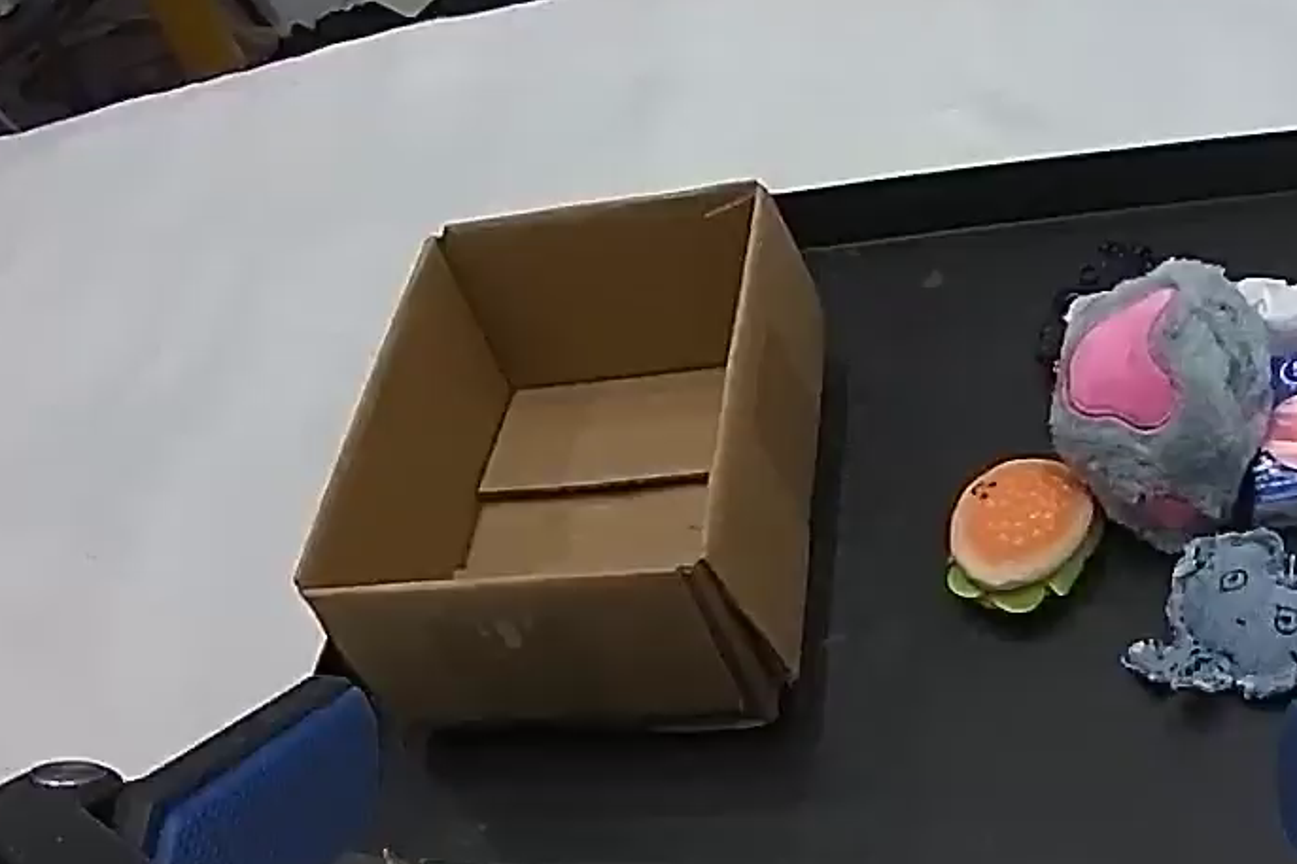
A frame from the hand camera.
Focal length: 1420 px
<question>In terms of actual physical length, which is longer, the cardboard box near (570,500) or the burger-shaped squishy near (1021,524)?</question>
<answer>cardboard box</answer>
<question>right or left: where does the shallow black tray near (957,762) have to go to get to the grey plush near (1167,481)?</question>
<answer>right</answer>
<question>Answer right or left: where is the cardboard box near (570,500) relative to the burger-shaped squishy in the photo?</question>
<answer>left</answer>
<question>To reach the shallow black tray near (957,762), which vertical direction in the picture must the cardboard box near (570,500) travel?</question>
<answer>down</answer>
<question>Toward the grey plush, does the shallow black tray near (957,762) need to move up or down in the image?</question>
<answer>up</answer>
